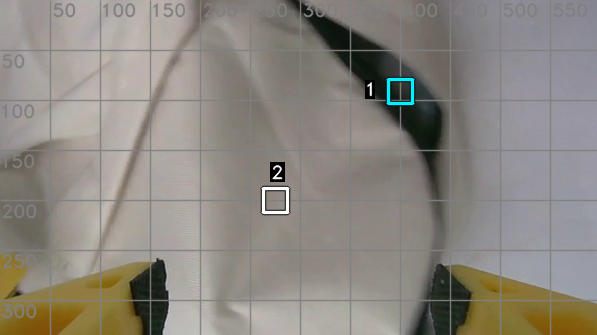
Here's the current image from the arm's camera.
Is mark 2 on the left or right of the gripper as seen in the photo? left
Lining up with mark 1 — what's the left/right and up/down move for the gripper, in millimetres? right: 52 millimeters and up: 0 millimeters
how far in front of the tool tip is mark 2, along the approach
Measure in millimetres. 89 millimeters
